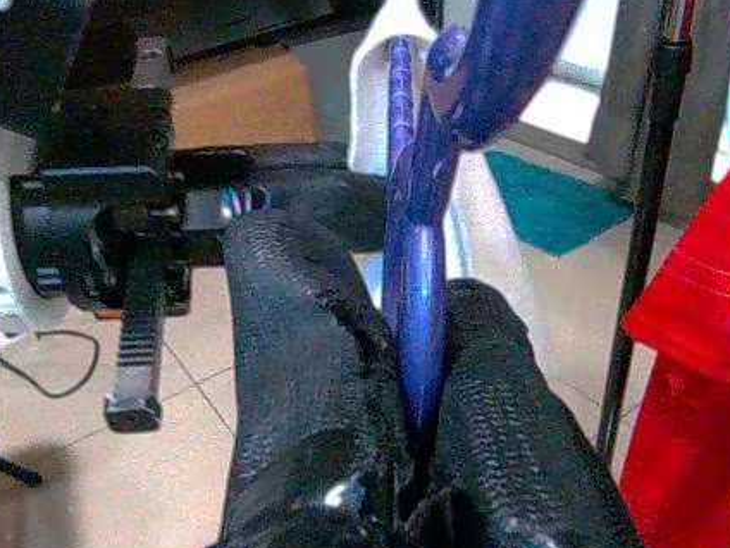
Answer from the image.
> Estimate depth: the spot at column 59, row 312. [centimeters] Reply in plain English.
In this image, the depth of the spot at column 59, row 312 is roughly 17.8 centimeters.
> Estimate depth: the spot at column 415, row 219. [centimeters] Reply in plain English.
In this image, the depth of the spot at column 415, row 219 is roughly 7.5 centimeters.
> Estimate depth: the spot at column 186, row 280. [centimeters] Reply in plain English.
In this image, the depth of the spot at column 186, row 280 is roughly 18.9 centimeters.
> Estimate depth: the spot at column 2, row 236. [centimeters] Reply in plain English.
In this image, the depth of the spot at column 2, row 236 is roughly 14.8 centimeters.
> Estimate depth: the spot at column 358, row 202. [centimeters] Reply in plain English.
In this image, the depth of the spot at column 358, row 202 is roughly 18.2 centimeters.
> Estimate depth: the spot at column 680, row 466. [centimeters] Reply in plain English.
In this image, the depth of the spot at column 680, row 466 is roughly 62.5 centimeters.
